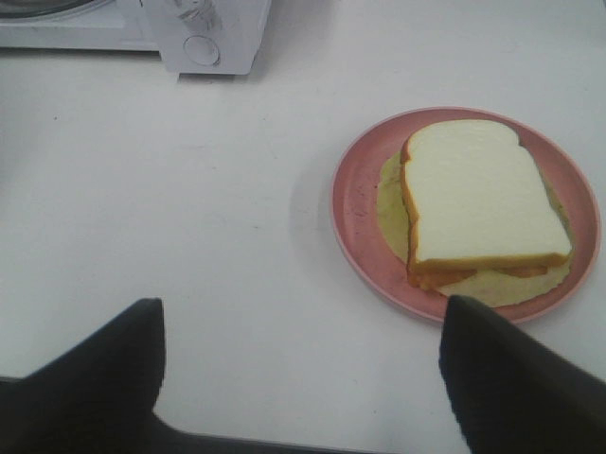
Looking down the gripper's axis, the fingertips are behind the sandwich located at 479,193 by 22.8 cm.
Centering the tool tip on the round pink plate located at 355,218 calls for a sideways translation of 5.0 cm to the right.
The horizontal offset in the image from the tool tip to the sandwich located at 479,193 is 13.5 cm to the right.
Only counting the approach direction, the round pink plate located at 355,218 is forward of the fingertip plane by 26.4 cm.
